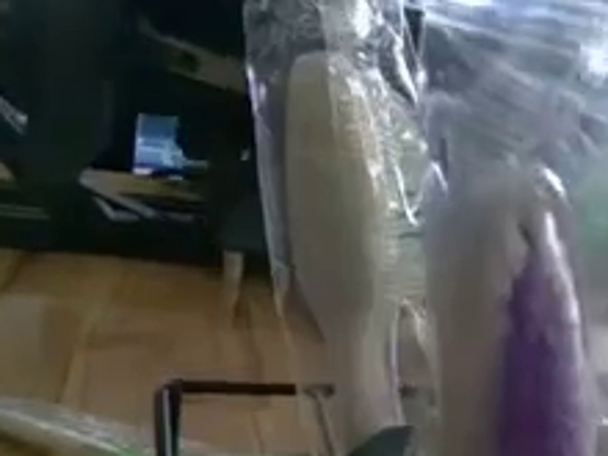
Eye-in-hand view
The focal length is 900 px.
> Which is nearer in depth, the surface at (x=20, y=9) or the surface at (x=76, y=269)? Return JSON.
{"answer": "surface at (x=20, y=9)"}
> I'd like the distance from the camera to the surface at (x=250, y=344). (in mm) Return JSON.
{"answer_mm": 488}
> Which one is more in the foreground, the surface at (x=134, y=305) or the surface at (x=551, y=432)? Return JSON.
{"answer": "surface at (x=551, y=432)"}
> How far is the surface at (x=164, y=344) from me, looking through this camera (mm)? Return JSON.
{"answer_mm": 475}
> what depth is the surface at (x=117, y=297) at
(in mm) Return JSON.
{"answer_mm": 525}
